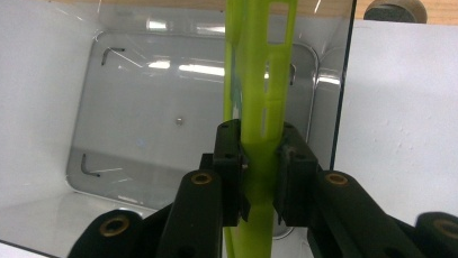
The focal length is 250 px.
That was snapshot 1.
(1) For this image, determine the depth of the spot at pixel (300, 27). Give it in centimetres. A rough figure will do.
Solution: 21
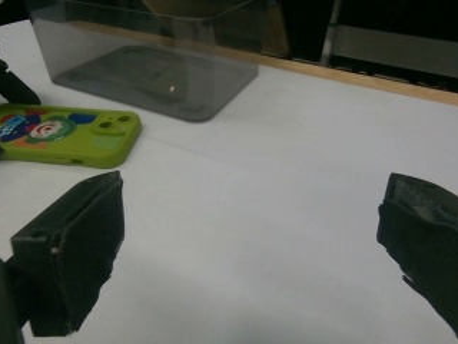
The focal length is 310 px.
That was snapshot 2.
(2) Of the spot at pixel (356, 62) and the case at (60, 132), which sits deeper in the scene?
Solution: spot at pixel (356, 62)
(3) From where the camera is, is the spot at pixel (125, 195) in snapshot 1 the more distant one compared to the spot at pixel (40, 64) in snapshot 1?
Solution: No
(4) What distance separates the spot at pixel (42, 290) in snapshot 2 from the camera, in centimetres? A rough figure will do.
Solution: 6
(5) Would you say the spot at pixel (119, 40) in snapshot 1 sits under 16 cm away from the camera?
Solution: No
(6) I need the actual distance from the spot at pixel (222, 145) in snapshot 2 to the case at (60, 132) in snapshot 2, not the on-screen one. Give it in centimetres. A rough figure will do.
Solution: 15
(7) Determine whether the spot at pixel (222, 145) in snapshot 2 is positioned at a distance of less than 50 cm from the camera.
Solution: Yes
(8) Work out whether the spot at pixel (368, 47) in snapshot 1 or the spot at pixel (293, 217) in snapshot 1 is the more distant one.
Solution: spot at pixel (368, 47) in snapshot 1
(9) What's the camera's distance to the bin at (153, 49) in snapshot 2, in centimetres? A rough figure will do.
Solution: 28
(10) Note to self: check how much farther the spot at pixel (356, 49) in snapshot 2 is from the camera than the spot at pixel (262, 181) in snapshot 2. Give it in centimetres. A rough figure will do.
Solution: 134
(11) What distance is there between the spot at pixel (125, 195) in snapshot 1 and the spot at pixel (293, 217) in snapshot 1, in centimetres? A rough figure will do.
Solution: 19
